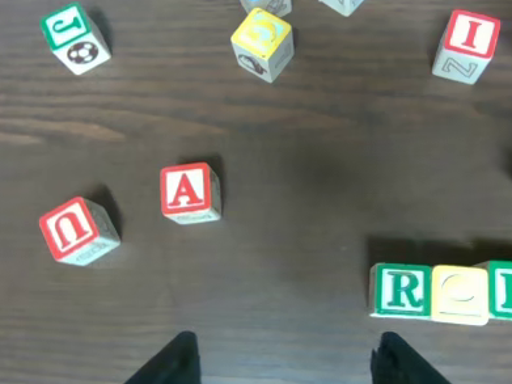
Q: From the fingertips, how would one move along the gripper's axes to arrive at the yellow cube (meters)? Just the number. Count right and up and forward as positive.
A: -0.013, 0.046, 0.221
